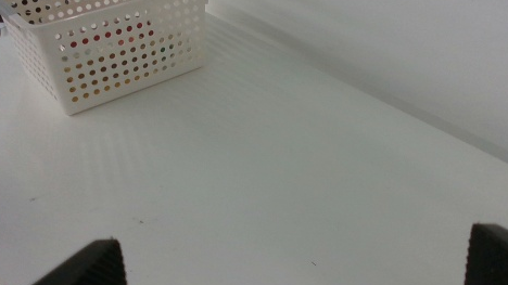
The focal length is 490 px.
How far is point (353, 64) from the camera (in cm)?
80.7
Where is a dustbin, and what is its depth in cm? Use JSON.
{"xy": [138, 13], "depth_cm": 65.9}
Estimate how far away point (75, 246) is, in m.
0.50
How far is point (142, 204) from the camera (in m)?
0.54
